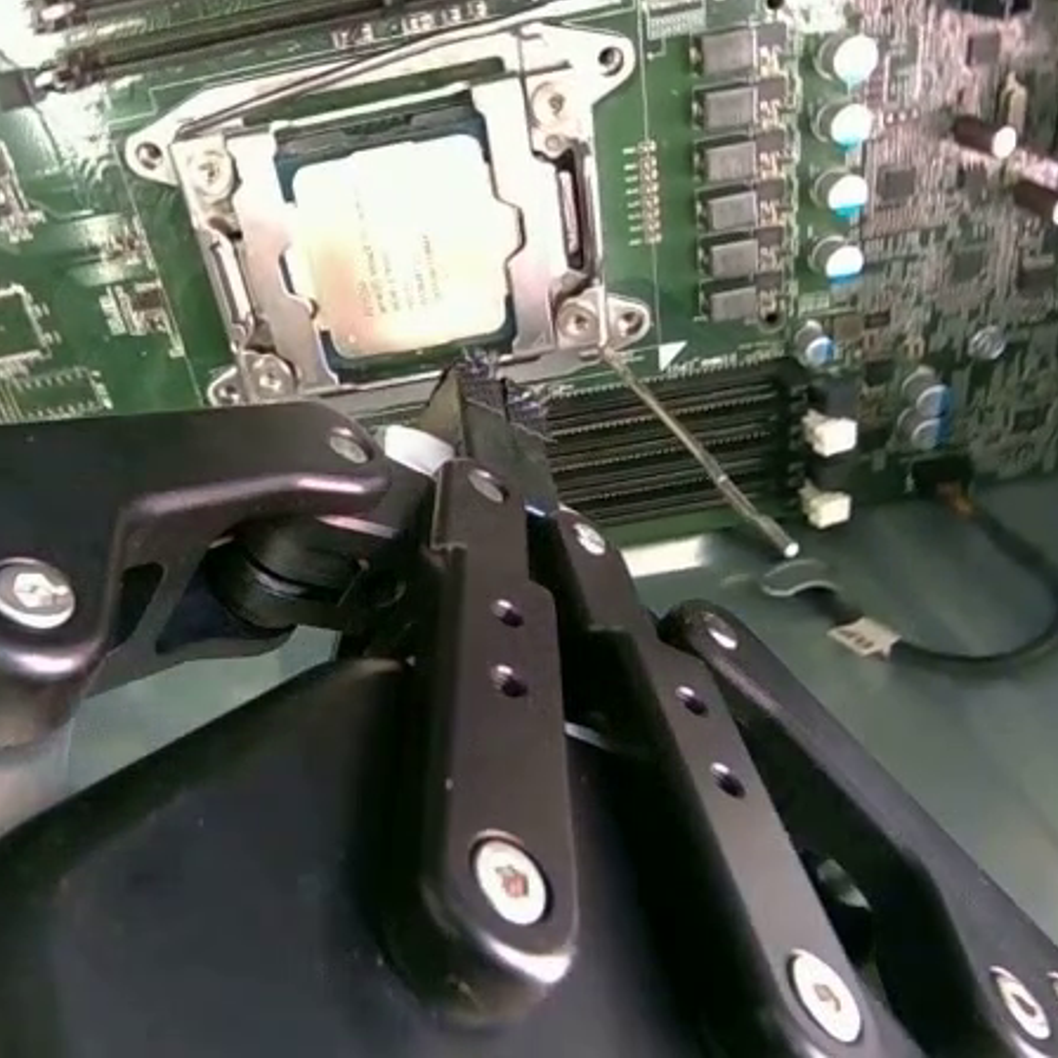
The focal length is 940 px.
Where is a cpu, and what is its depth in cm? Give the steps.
Location: (393, 256)
Edges: (286, 267), (519, 228)
Apparent span = sqrt((519 - 286)**2 + (267 - 228)**2) = 236 px
True span ~ 4.9 cm
Depth = focal length * true span / apparent span = 940 * 4.9 / 236 = 19.5 cm
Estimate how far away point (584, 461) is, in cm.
22.9
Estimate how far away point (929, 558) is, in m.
0.221
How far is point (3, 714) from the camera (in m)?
0.068
